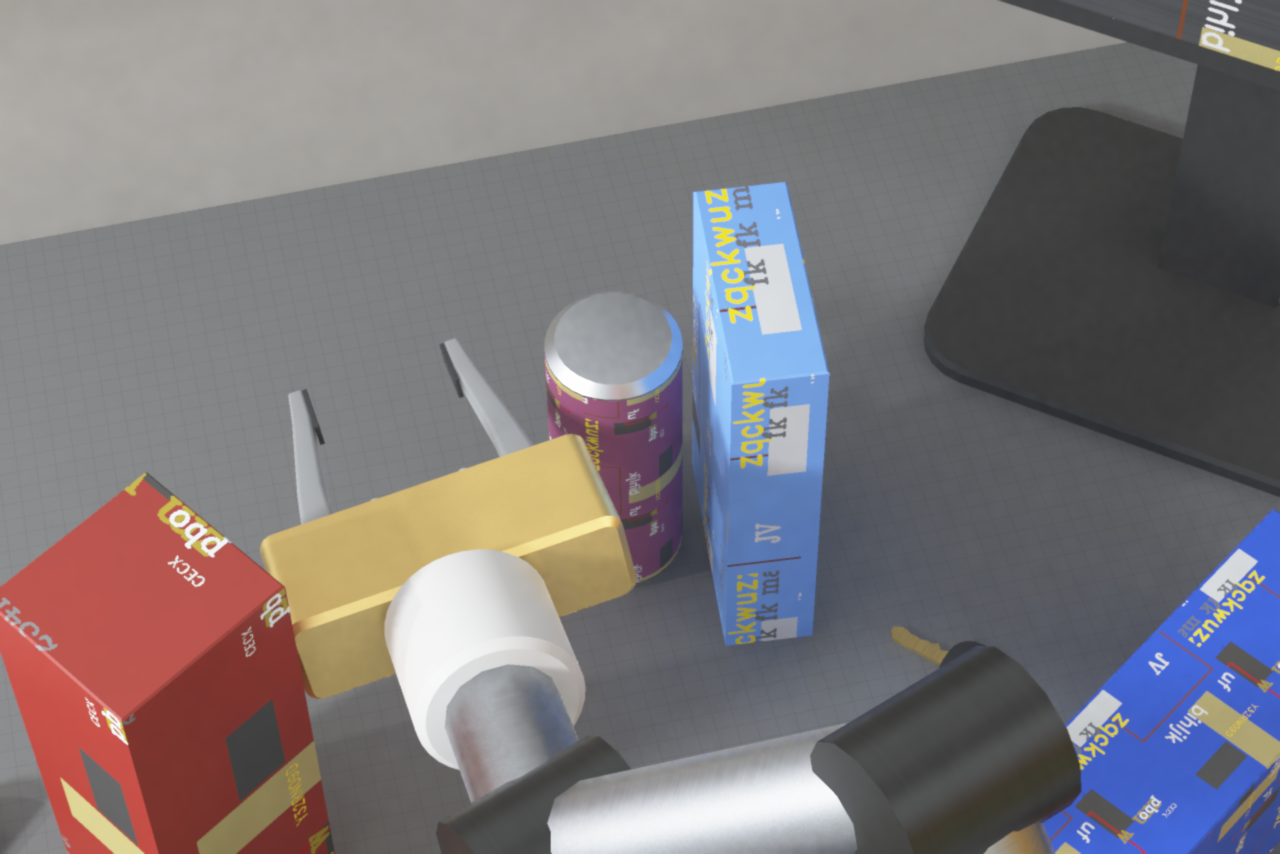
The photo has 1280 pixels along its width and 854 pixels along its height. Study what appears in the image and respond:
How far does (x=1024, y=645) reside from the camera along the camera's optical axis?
1225mm

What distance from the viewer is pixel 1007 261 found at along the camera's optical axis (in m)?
1.33

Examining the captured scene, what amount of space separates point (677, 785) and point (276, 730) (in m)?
0.20

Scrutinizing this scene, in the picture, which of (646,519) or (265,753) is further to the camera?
(646,519)

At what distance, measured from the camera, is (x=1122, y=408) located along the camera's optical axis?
50.59 inches

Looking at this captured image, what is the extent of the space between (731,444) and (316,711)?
0.22 m

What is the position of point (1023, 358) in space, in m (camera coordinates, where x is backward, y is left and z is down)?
(-1.302, -0.165, -0.030)

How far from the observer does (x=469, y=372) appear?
1165 millimetres

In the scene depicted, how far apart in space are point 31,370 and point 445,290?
18.4cm

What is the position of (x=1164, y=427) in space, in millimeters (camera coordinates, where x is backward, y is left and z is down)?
(-1279, -222, 0)

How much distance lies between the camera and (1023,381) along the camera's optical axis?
4.246ft

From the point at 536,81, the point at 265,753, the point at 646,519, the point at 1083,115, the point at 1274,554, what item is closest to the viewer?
the point at 265,753

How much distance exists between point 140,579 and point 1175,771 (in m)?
0.37

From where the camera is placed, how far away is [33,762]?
119.7 centimetres

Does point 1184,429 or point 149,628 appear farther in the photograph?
point 1184,429

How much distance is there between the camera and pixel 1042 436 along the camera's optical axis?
1289 millimetres

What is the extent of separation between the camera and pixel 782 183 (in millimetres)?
1144

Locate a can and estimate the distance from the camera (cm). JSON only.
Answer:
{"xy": [624, 412], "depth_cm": 114.6}
